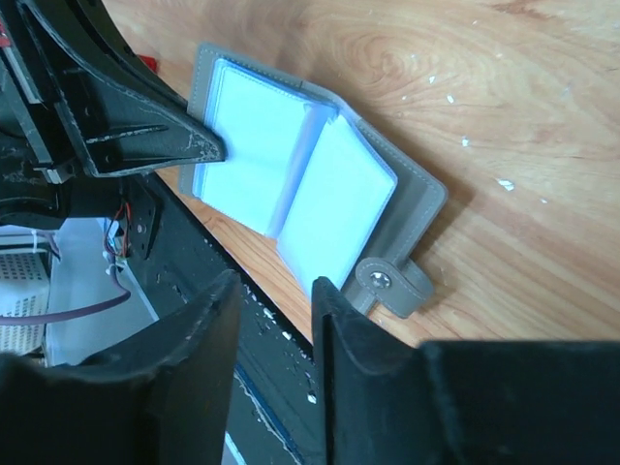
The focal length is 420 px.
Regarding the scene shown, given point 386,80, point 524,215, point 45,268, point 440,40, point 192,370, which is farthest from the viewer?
point 45,268

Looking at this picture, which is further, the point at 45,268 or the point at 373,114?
the point at 45,268

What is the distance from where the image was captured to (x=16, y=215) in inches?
14.58

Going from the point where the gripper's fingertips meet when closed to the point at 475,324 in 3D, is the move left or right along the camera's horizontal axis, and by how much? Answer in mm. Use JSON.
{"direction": "right", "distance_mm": 85}

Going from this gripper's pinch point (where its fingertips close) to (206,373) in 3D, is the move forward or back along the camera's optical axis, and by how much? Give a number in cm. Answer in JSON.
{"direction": "back", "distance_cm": 4.6}

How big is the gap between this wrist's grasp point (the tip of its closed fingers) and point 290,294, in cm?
12.7

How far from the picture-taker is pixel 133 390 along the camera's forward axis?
0.185 feet

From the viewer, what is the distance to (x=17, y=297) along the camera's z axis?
0.75m

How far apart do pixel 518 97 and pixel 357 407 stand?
152 mm

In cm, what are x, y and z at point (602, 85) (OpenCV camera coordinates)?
(10.2, -5.1, 14.8)

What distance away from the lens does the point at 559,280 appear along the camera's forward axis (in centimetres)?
16.0

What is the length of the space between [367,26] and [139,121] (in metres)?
0.14

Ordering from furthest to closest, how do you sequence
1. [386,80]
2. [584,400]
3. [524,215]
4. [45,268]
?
[45,268]
[386,80]
[524,215]
[584,400]

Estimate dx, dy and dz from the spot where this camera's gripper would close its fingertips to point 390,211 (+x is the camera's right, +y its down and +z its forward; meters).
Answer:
(0.051, -0.027, 0.051)

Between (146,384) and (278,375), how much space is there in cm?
23.8

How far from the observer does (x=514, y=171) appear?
0.558 ft

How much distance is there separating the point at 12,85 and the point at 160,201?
0.21 m

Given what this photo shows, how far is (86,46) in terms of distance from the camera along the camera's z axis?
0.21 meters

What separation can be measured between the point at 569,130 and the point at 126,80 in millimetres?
212

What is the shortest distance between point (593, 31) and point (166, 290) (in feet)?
1.22

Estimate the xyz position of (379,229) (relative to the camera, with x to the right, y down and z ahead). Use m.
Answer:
(0.034, -0.002, 0.206)

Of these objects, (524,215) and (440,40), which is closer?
(524,215)

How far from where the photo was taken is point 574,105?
0.15 m

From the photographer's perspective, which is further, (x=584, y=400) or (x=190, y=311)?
(x=190, y=311)

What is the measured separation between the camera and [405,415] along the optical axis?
0.05 metres

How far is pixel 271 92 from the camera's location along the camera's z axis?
21.2 centimetres

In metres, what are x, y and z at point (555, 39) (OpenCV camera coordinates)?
(0.092, -0.072, 0.158)
